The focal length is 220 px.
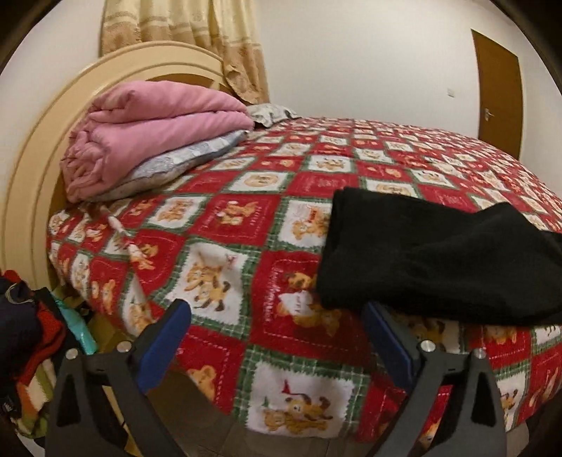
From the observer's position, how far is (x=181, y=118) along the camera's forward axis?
0.38 m

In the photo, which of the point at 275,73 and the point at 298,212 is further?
the point at 275,73

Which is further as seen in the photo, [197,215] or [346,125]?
[346,125]

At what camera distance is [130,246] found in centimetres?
20.8

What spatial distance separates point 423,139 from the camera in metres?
0.63

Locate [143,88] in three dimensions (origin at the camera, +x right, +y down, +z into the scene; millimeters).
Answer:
(-239, -274, 261)

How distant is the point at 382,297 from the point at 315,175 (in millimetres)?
225

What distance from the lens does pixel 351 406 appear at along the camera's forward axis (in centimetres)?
10.0

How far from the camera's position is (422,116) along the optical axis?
154.9 cm

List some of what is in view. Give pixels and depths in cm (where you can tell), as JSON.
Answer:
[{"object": "brown door", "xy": [499, 91]}, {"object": "black pants", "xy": [436, 253]}, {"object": "folded pink blanket", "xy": [148, 134], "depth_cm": 30.6}, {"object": "red patterned bedspread", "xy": [246, 218], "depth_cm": 23.3}, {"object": "cream headboard", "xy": [32, 183]}, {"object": "curtain", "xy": [197, 39]}]

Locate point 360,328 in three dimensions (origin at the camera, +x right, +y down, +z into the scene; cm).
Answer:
(5.9, 6.1, 13.0)

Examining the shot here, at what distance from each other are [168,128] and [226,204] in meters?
0.24

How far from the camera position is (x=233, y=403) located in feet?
0.37

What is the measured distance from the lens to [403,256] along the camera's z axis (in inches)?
5.72

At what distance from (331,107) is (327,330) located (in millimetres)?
2191

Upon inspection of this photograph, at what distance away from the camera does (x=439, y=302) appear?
10.6 centimetres

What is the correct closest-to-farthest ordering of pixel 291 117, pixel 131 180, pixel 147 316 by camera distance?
pixel 147 316 < pixel 131 180 < pixel 291 117

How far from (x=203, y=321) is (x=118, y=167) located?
0.31 metres
